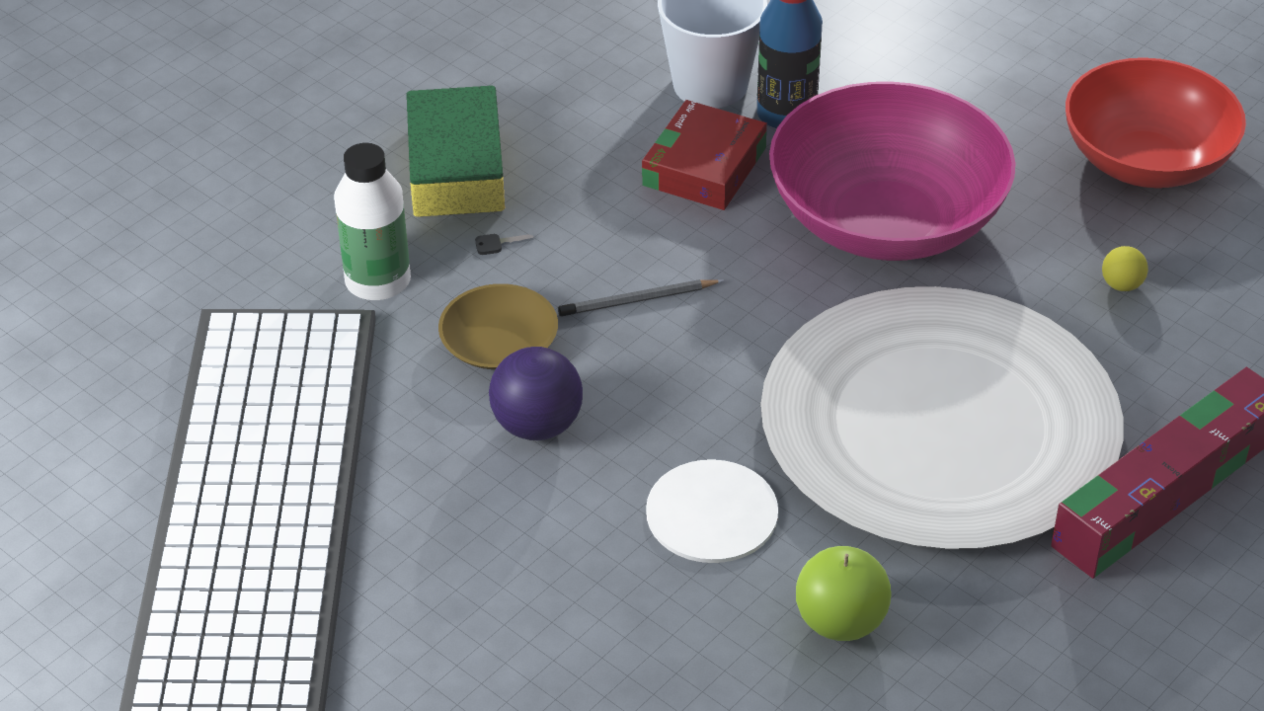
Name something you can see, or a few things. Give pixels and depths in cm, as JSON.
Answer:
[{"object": "box", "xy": [704, 154], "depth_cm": 188.3}, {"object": "bowl", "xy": [496, 323], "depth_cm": 178.3}]

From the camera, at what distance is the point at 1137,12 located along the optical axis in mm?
2055

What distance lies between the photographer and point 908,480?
1669mm

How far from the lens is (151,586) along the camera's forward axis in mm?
1594

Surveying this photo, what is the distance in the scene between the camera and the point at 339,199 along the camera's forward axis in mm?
1755

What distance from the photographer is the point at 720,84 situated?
1944 millimetres

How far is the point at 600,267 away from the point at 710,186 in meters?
0.11

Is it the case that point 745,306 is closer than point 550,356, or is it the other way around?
point 550,356

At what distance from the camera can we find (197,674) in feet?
5.04

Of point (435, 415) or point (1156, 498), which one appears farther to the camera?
point (435, 415)

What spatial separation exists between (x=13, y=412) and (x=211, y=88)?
1.263 feet

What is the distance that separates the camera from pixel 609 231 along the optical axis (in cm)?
186.1

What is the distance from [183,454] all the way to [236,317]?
137 mm

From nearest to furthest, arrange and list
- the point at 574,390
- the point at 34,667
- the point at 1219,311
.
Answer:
the point at 34,667 → the point at 574,390 → the point at 1219,311

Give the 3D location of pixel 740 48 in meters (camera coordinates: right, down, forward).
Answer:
(0.087, -0.247, 1.918)

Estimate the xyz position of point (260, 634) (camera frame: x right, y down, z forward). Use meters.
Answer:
(-0.244, 0.183, 1.564)

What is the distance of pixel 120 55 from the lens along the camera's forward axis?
2022mm

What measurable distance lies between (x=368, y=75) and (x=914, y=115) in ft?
1.51
